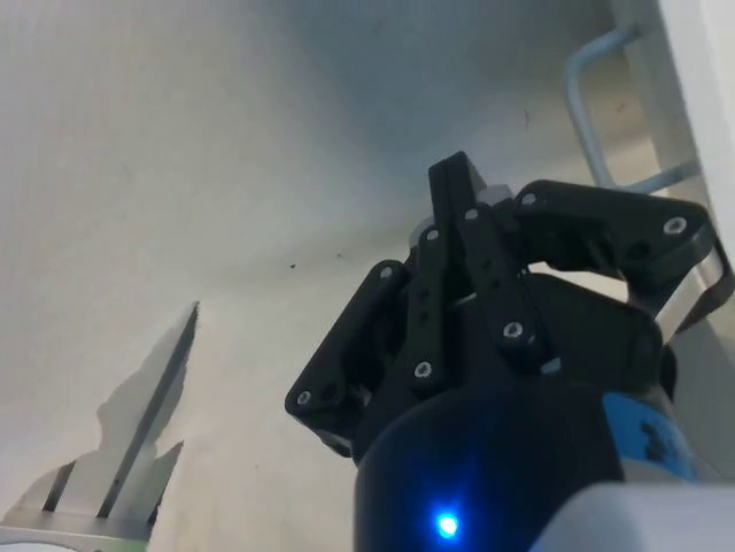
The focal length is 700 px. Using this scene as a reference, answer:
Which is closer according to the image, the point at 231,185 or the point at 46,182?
the point at 46,182

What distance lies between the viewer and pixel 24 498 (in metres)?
0.507

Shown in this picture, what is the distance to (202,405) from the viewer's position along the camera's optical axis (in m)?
0.510

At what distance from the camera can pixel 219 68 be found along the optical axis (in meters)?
0.408

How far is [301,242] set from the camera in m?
0.479

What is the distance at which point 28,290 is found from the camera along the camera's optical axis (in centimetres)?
43.5

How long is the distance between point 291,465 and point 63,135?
12.24 inches

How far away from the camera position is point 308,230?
1.563 feet

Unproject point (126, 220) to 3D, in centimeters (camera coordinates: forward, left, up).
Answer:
(43.3, 15.0, 4.2)

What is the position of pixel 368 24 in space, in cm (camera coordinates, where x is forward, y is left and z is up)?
(42.3, 0.1, 15.9)

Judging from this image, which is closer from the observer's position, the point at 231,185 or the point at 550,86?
the point at 231,185

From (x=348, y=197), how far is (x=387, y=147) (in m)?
0.042

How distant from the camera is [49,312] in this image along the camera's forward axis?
446 mm

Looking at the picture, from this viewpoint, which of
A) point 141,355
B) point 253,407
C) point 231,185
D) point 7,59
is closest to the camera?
point 7,59

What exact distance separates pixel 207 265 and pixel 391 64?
176mm

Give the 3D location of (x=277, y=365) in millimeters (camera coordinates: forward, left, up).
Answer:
(522, 69, -58)

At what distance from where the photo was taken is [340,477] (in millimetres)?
600

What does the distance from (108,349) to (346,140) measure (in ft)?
0.693

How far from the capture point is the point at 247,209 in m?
0.456

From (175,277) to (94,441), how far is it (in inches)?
5.42

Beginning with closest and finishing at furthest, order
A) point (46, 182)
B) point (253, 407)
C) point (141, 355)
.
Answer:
point (46, 182), point (141, 355), point (253, 407)

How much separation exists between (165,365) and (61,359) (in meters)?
0.067

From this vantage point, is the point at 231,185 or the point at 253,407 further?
the point at 253,407
